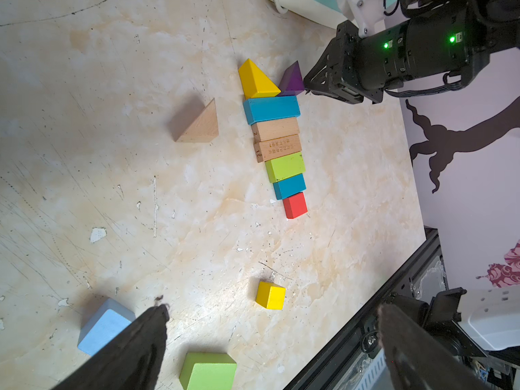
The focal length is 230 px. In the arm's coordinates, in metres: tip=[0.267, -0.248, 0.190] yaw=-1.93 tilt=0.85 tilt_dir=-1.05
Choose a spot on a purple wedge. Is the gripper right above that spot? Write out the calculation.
Purple wedge: pixel (292, 78)
Where the gripper would land: (169, 264)
Error right in the image ≈ 0.145 m
Error up in the image ≈ 0.234 m
Image right, in the arm's axes = (cos(yaw), sin(yaw)) = (cos(-1.93), sin(-1.93)) = (-0.352, -0.936)
Image up, in the arm's axes = (-sin(yaw), cos(yaw)) = (0.936, -0.352)
Move = error right × image right + error up × image up = 0.145 × (-0.352, -0.936) + 0.234 × (0.936, -0.352) = (0.168, -0.218) m
Target = tip + move = (0.267, -0.248) + (0.168, -0.218) = (0.435, -0.466) m
Distance to move = √(0.168² + (-0.218)²) = 0.275 m
Lined up (within 0.02 m)? 0.275 ≥ 0.02, so no
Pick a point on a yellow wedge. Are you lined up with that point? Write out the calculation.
Yellow wedge: pixel (255, 79)
Where the gripper would land: (169, 264)
Error right in the image ≈ 0.083 m
Error up in the image ≈ 0.208 m
Image right, in the arm's axes = (cos(yaw), sin(yaw)) = (cos(-1.93), sin(-1.93)) = (-0.352, -0.936)
Image up, in the arm's axes = (-sin(yaw), cos(yaw)) = (0.936, -0.352)
Move = error right × image right + error up × image up = 0.083 × (-0.352, -0.936) + 0.208 × (0.936, -0.352) = (0.165, -0.151) m
Target = tip + move = (0.267, -0.248) + (0.165, -0.151) = (0.432, -0.399) m
Distance to move = √(0.165² + (-0.151)²) = 0.224 m
Lined up (within 0.02 m)? 0.224 ≥ 0.02, so no
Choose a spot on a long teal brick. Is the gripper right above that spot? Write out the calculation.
Long teal brick: pixel (272, 109)
Where the gripper would land: (169, 264)
Error right in the image ≈ 0.118 m
Error up in the image ≈ 0.187 m
Image right, in the arm's axes = (cos(yaw), sin(yaw)) = (cos(-1.93), sin(-1.93)) = (-0.352, -0.936)
Image up, in the arm's axes = (-sin(yaw), cos(yaw)) = (0.936, -0.352)
Move = error right × image right + error up × image up = 0.118 × (-0.352, -0.936) + 0.187 × (0.936, -0.352) = (0.133, -0.176) m
Target = tip + move = (0.267, -0.248) + (0.133, -0.176) = (0.400, -0.424) m
Distance to move = √(0.133² + (-0.176)²) = 0.221 m
Lined up (within 0.02 m)? 0.221 ≥ 0.02, so no
